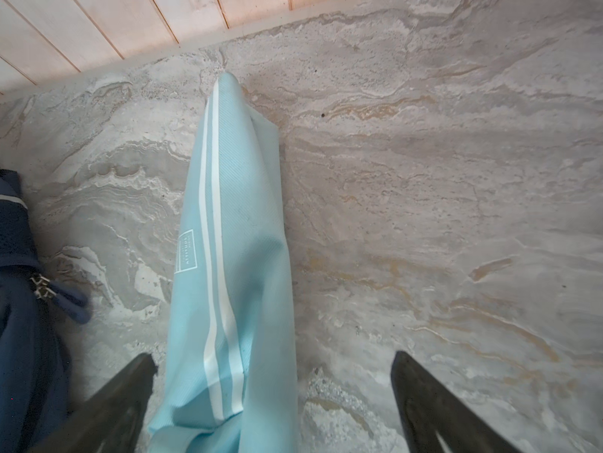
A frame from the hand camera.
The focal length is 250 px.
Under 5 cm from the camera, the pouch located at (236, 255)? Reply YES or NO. NO.
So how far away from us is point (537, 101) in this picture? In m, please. About 0.185 m from the camera.
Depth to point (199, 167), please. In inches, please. Around 5.8 in.
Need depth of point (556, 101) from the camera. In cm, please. Point (556, 101) sits about 18.3 cm away.
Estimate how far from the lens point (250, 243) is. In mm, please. Close to 129 mm.
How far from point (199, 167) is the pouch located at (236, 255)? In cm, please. About 5.8 cm, straight-line.
